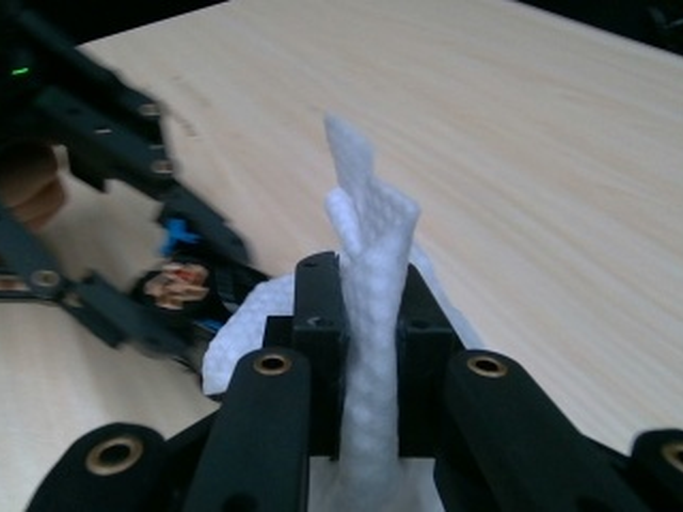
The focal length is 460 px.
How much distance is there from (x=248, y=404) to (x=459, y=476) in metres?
0.032

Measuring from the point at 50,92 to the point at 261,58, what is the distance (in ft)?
0.820

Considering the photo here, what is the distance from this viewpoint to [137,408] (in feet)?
0.567

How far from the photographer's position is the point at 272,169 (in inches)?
10.72

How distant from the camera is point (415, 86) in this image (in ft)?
1.112

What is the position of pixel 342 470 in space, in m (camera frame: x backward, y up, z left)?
(-0.078, -0.036, 0.000)

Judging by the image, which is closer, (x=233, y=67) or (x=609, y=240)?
(x=609, y=240)

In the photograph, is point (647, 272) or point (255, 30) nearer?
point (647, 272)

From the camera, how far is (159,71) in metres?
0.355

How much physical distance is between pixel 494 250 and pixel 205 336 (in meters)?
0.149

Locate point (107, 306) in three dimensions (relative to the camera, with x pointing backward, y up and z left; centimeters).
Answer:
(-13.3, -1.5, 7.0)

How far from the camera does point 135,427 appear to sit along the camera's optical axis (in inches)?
2.22

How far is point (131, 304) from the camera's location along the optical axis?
134mm

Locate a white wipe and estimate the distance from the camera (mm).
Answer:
[370, 278], 91 mm

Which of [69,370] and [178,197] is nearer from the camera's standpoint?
[178,197]

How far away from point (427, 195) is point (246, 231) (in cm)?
10.1

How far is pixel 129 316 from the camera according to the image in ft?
0.440

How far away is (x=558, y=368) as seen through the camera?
7.47 inches
